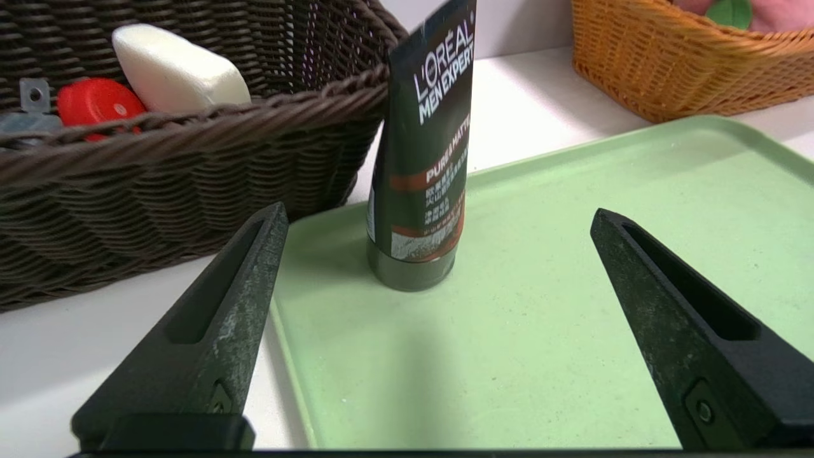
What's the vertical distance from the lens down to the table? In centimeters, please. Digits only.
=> 17.9
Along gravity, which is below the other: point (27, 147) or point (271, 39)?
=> point (271, 39)
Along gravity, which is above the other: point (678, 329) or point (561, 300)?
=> point (678, 329)
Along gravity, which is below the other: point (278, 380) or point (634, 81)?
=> point (278, 380)
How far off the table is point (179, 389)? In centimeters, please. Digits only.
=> 11.3
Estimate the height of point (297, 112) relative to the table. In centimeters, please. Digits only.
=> 9.7
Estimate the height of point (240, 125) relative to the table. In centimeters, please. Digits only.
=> 9.7
